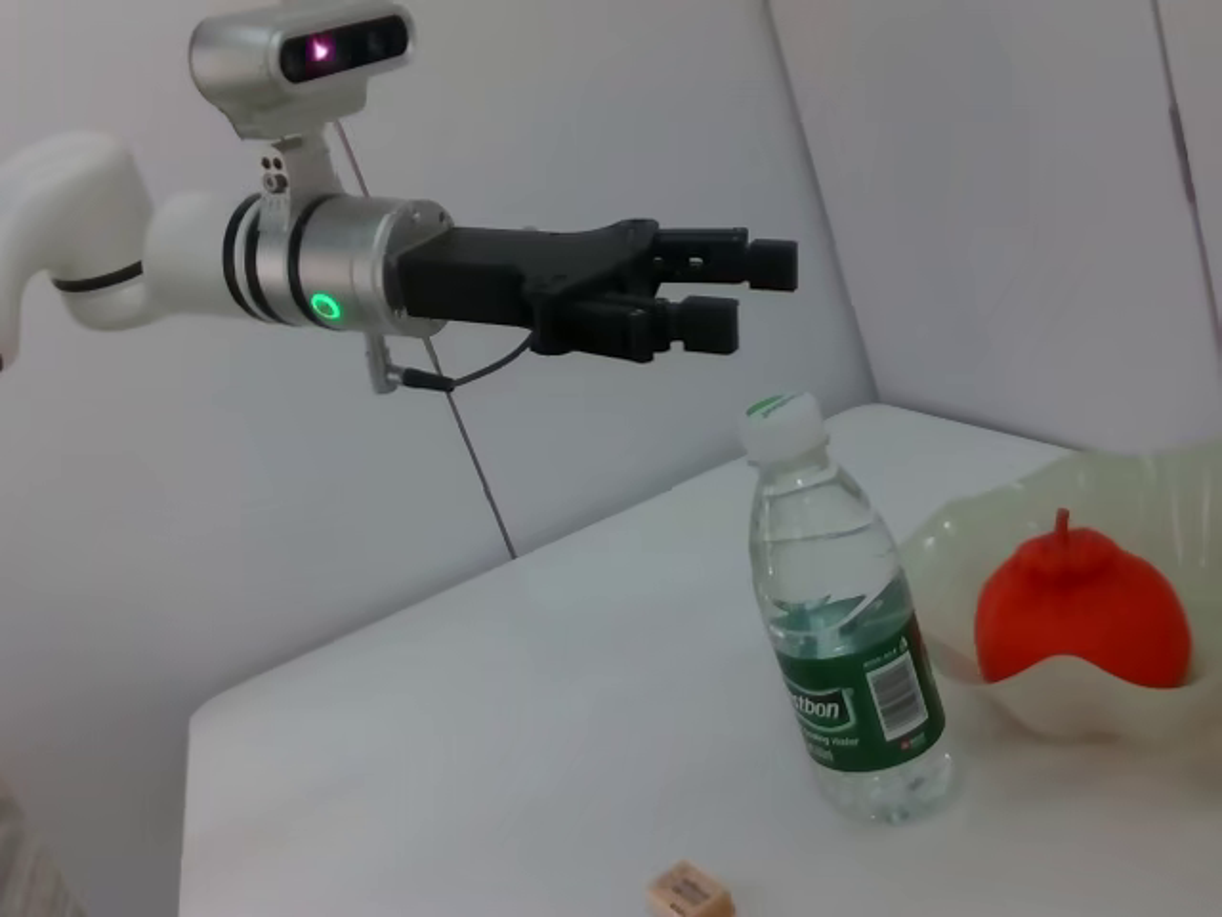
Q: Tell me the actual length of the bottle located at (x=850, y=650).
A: It's 180mm long.
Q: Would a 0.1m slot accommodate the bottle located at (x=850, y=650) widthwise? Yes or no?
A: Yes
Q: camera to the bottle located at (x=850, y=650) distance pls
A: 449mm or so.
